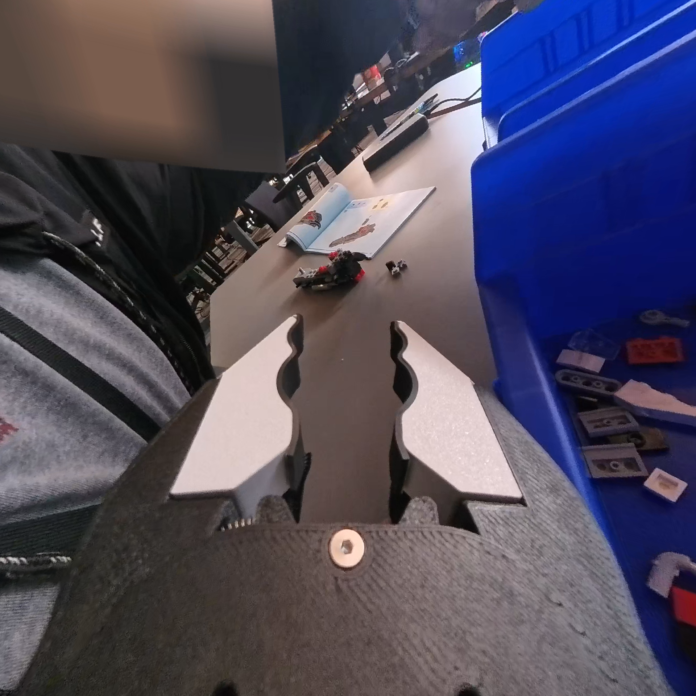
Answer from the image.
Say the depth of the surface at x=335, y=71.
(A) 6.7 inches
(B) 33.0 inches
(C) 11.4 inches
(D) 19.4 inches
(C) 11.4 inches
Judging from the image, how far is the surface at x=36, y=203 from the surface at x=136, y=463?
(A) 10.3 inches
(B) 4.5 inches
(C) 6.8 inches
(A) 10.3 inches
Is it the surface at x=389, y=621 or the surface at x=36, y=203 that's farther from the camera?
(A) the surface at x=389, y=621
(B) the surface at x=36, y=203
(B) the surface at x=36, y=203
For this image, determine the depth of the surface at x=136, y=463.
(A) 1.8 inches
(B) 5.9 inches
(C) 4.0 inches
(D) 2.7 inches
(D) 2.7 inches
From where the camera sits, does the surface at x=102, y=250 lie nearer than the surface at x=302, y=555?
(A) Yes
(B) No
(B) No
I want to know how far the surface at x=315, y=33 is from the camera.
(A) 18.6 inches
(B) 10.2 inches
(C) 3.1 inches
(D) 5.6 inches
(B) 10.2 inches
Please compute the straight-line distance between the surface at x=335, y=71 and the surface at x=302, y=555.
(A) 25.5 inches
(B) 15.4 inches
(B) 15.4 inches
